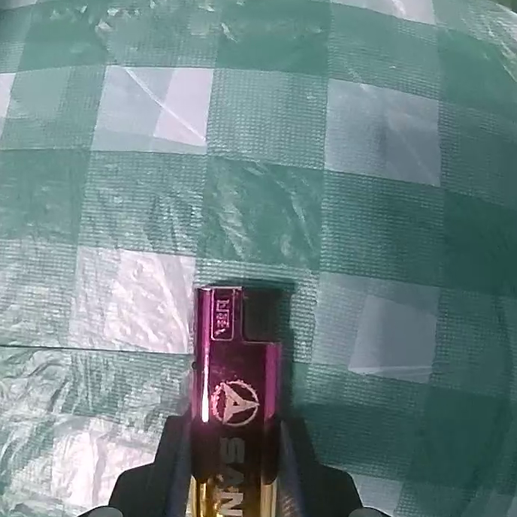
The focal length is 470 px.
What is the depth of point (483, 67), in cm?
12.0
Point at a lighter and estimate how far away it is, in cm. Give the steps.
Pixel: (236, 376)
Edges: (192, 425), (277, 428)
Apparent size = √((277 − 192)² + (428 − 425)²) = 85 px
Physical size ≈ 2.2 cm
Distance = focal length × physical size / apparent size = 470 × 2.2 / 85 = 12.2 cm
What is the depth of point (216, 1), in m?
0.124
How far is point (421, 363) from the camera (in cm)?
12.4
